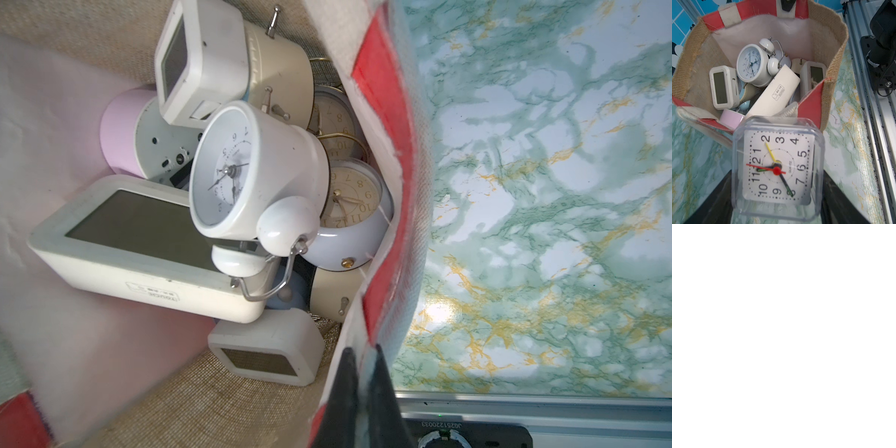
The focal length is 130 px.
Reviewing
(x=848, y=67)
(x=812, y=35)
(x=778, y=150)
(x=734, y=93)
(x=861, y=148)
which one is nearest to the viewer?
(x=778, y=150)

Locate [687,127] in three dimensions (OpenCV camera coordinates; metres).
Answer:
(-0.348, 0.052, 0.423)

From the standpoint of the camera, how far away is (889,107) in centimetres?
34.5

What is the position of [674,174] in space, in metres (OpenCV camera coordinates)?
(-0.334, 0.177, 0.365)

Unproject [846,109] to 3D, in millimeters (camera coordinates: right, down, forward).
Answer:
(170, -8, 361)

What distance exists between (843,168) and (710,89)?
0.35m

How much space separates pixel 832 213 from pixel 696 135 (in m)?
0.46

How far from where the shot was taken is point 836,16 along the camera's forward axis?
166mm

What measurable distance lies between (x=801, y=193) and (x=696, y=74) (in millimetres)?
263

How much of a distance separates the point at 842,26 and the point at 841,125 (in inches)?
9.51

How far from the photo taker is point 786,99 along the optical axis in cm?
23.3

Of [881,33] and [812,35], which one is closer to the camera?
[812,35]

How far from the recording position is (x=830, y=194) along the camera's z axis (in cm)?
7.6

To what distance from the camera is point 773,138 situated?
3.12 inches

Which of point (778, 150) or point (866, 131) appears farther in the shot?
point (866, 131)

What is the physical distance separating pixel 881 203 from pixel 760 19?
17.06 inches

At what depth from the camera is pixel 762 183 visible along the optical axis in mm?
81

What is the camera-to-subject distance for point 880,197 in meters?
0.28

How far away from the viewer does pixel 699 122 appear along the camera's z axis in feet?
0.47

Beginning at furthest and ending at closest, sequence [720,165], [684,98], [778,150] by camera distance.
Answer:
[720,165] > [684,98] > [778,150]

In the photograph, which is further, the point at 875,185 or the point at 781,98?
the point at 875,185

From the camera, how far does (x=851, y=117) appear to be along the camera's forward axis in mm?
350

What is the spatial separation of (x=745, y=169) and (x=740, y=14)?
0.29m
